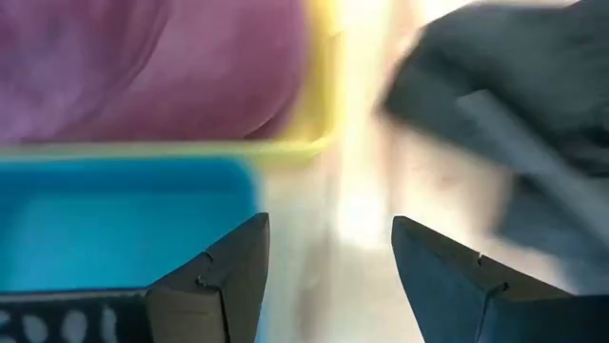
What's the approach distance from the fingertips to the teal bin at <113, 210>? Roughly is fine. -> ~3 inches
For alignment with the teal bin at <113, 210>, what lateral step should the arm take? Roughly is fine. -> 6 inches left
